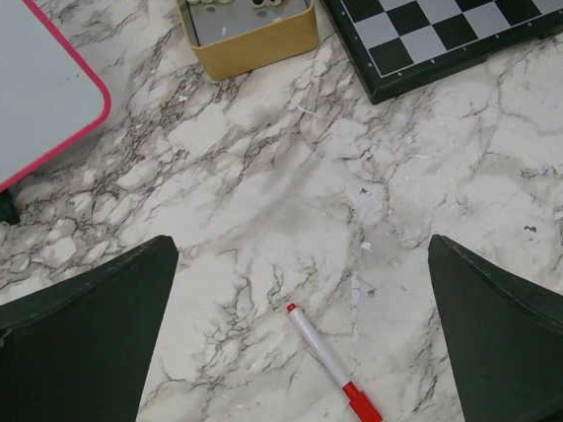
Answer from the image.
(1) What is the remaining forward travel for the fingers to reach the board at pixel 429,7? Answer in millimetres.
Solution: 303 millimeters
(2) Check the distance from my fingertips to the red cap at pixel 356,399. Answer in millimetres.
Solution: 204 millimeters
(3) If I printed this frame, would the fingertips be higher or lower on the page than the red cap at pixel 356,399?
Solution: higher
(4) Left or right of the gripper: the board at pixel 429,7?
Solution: right
